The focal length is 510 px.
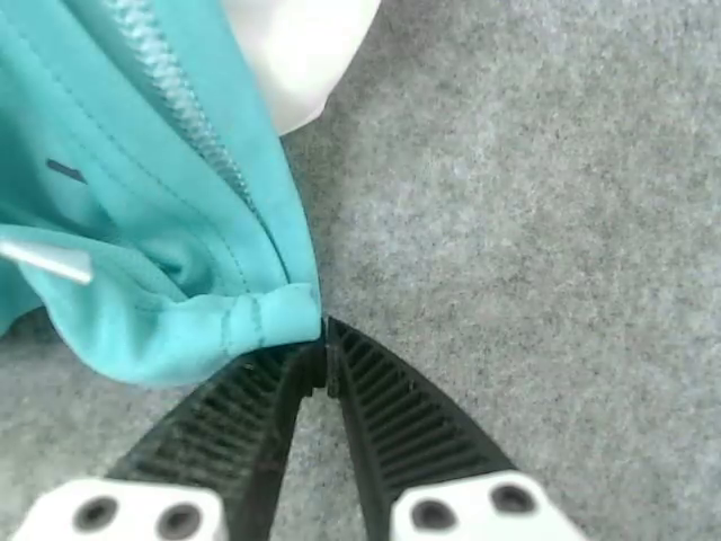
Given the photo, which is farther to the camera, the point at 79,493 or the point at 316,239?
the point at 316,239

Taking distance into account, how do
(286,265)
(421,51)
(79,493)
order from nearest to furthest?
(79,493), (286,265), (421,51)

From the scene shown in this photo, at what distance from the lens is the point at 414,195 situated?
5.61 inches

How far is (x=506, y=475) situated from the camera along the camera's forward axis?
8.0 cm

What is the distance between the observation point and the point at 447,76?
0.146 metres

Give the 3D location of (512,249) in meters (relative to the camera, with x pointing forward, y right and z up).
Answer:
(0.144, 0.044, 0.004)

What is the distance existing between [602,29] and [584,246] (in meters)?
0.064

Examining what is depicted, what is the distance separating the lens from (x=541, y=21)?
149 millimetres

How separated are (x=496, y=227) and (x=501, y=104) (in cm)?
3.5

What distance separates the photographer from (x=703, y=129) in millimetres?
151

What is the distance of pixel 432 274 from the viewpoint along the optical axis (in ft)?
0.464

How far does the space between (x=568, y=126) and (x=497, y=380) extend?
0.247 feet

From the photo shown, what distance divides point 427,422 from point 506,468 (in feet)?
0.053

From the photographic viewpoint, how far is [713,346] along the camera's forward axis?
146 millimetres

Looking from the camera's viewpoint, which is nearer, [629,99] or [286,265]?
[286,265]

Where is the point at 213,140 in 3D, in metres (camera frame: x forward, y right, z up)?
(0.115, -0.032, 0.028)

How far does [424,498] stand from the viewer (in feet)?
0.246

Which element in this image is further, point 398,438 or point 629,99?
point 629,99

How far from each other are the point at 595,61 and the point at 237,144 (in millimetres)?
108

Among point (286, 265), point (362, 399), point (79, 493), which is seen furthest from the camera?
point (286, 265)

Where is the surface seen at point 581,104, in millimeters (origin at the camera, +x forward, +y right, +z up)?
(149, 66, 46)

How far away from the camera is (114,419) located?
0.131 metres

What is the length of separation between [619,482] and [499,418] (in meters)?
0.038
